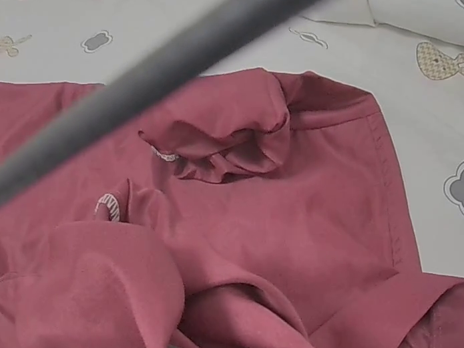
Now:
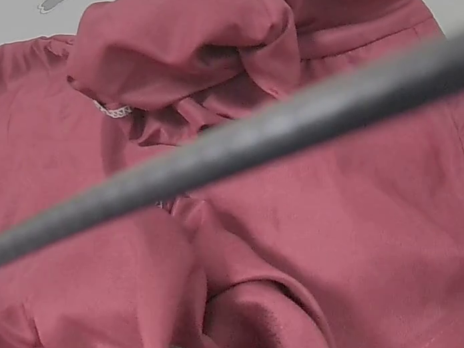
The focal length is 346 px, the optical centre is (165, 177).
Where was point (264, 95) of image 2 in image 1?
[266, 158]
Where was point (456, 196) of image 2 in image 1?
[376, 229]
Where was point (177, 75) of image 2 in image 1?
[214, 142]
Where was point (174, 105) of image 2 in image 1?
[208, 157]
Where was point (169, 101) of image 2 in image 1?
[205, 154]
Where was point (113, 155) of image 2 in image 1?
[161, 183]
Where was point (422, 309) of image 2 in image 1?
[349, 291]
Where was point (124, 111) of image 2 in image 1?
[174, 157]
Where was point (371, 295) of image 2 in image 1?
[320, 281]
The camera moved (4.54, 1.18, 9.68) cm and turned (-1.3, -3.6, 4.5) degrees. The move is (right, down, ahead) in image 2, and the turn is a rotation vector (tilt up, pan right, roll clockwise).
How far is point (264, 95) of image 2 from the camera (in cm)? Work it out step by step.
Same point in image 1: (266, 158)
Lens distortion: small
Without the rotation = (266, 158) rotated by (1.3, 3.6, -4.5) degrees = (288, 141)
Parallax in y = 141 - 95 = 46 px
Pixels from centre = 141 - 177 = -36 px
Depth = (focal length * move down - pixels from centre * move ahead) / parallax = (346 * 1.18 - (-36) * 9.68) / 46 = (408.28 - (-348.48)) / 46 = 756.76 / 46 = 16.5 cm
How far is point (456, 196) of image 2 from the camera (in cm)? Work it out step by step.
Same point in image 1: (376, 229)
Lens distortion: too large to triangulate
Estimated depth ≈ 12.4 cm
